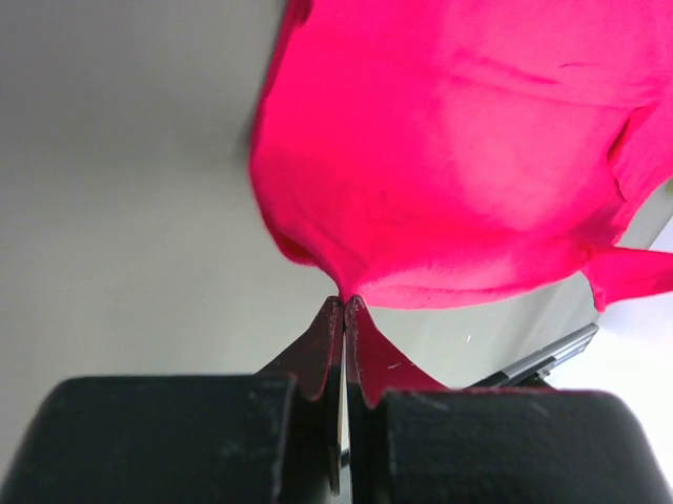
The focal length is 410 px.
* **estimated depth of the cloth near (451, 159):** 27.3 centimeters
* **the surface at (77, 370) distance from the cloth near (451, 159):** 24.5 centimeters
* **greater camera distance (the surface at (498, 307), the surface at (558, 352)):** the surface at (558, 352)
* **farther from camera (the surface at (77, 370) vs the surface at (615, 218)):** the surface at (615, 218)
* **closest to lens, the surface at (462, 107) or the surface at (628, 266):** the surface at (462, 107)
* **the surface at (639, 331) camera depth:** 87.7 centimeters
